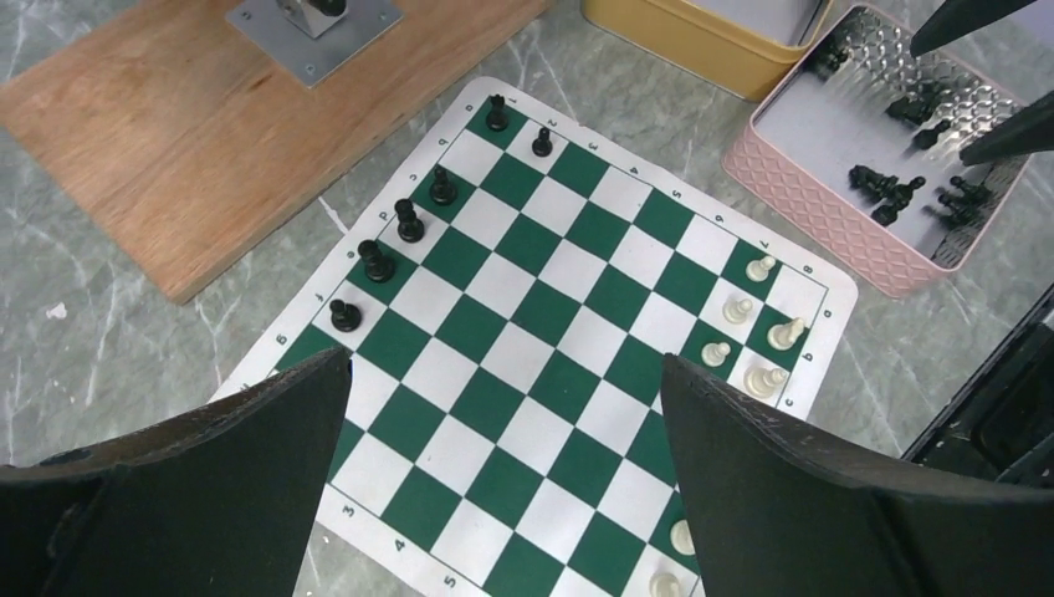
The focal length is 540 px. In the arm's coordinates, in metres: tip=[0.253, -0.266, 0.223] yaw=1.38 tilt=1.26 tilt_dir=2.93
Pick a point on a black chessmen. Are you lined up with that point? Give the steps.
Black chessmen: at (378, 264)
Where the gripper would land if lowered straight down: (489, 447)
Gap right in the picture ≈ -0.079 m
Gap up in the picture ≈ 0.115 m
Picture right, in the arm's axes = (cos(yaw), sin(yaw)) = (cos(1.38), sin(1.38)) = (0.190, 0.982)
Picture up, in the arm's axes = (-sin(yaw), cos(yaw)) = (-0.982, 0.190)
Move = gap right × picture right + gap up × picture up = -0.079 × (0.190, 0.982) + 0.115 × (-0.982, 0.190) = (-0.128, -0.056) m
Target = tip + move = (0.253, -0.266) + (-0.128, -0.056) = (0.125, -0.322) m
Distance to move = √((-0.128)² + (-0.056)²) = 0.140 m
Lined up (within 0.02 m)? 0.140 ≥ 0.02, so no
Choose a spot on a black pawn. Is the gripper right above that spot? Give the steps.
Black pawn: at (412, 226)
Where the gripper would land if lowered straight down: (489, 447)
Gap right in the picture ≈ -0.060 m
Gap up in the picture ≈ 0.145 m
Picture right, in the arm's axes = (cos(yaw), sin(yaw)) = (cos(1.38), sin(1.38)) = (0.190, 0.982)
Picture up, in the arm's axes = (-sin(yaw), cos(yaw)) = (-0.982, 0.190)
Move = gap right × picture right + gap up × picture up = -0.060 × (0.190, 0.982) + 0.145 × (-0.982, 0.190) = (-0.154, -0.031) m
Target = tip + move = (0.253, -0.266) + (-0.154, -0.031) = (0.099, -0.297) m
Distance to move = √((-0.154)² + (-0.031)²) = 0.157 m
Lined up (within 0.02 m)? 0.157 ≥ 0.02, so no
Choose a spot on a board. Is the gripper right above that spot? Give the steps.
Board: at (502, 494)
Where the gripper would land if lowered straight down: (489, 447)
Gap right in the picture ≈ 0.009 m
Gap up in the picture ≈ -0.028 m
Picture right, in the arm's axes = (cos(yaw), sin(yaw)) = (cos(1.38), sin(1.38)) = (0.190, 0.982)
Picture up, in the arm's axes = (-sin(yaw), cos(yaw)) = (-0.982, 0.190)
Move = gap right × picture right + gap up × picture up = 0.009 × (0.190, 0.982) + (-0.028) × (-0.982, 0.190) = (0.029, 0.004) m
Target = tip + move = (0.253, -0.266) + (0.029, 0.004) = (0.282, -0.262) m
Distance to move = √(0.029² + 0.004²) = 0.029 m
Lined up (within 0.02 m)? 0.029 ≥ 0.02, so no
